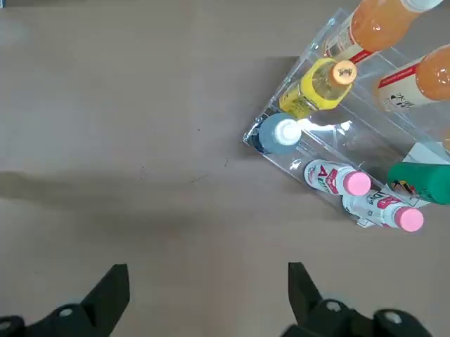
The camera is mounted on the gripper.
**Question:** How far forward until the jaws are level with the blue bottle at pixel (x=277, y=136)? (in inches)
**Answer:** 10.4

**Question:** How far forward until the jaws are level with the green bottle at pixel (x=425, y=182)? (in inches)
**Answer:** 11.2

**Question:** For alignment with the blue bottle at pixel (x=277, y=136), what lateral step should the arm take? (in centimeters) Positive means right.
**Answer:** +8.5

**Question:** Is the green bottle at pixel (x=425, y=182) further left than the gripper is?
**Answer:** No.

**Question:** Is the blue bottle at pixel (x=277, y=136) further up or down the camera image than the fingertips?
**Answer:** Up.

